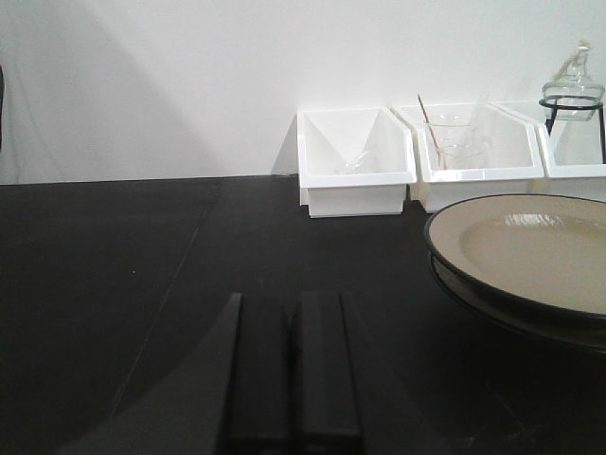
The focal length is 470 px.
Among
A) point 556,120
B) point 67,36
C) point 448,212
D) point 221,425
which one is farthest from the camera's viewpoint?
point 67,36

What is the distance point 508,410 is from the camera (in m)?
0.328

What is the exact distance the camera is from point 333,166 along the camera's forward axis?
0.829m

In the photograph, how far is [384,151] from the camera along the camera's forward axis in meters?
0.724

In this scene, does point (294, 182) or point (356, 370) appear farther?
point (294, 182)

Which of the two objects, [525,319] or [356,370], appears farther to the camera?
[525,319]

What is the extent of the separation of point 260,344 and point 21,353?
1.328 feet

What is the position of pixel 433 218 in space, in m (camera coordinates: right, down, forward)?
(0.142, 0.012, 0.465)

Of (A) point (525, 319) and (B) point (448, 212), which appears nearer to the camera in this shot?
(A) point (525, 319)

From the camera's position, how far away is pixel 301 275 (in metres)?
0.515

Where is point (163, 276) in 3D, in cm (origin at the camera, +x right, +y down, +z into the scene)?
(-14.3, 7.8, 52.8)

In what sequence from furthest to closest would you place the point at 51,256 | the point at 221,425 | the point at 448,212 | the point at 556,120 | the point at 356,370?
the point at 556,120 > the point at 51,256 > the point at 448,212 > the point at 356,370 > the point at 221,425

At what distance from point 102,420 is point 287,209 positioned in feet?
1.312

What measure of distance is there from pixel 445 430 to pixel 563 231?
10.03 inches

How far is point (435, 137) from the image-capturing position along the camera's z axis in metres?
0.748

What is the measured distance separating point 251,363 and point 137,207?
680 mm

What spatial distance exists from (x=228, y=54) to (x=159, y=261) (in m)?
0.389

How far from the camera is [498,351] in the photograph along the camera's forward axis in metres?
0.386

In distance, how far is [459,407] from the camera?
1.093 feet

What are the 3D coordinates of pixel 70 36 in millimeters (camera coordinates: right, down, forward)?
(-358, -278, 772)

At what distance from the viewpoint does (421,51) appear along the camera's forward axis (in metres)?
0.775

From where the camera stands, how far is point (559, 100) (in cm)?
66.2

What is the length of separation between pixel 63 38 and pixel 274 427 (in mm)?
846
